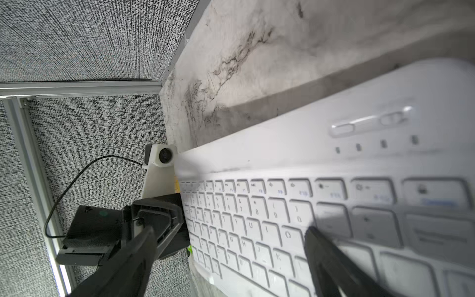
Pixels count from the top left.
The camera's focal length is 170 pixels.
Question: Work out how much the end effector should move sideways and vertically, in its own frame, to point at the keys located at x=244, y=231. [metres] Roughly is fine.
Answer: Shift 0.01 metres to the right and 0.03 metres down.

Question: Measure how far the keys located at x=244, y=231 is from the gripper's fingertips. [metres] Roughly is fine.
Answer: Distance is 0.04 metres.

